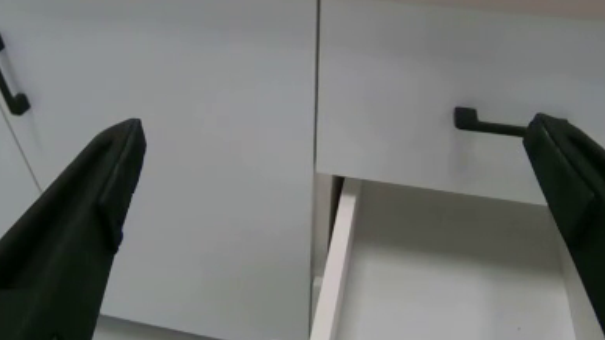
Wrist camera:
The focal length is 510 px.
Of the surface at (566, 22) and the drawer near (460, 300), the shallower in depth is the surface at (566, 22).
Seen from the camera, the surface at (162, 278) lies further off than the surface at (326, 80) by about 276 mm.
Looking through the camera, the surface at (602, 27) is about 407 mm away.
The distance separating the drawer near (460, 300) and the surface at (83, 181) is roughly 626 mm.
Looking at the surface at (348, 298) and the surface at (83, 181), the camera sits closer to the surface at (83, 181).
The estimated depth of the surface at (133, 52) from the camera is 513 mm.
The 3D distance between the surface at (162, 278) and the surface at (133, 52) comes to 382 mm.
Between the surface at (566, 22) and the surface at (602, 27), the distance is 28 mm.
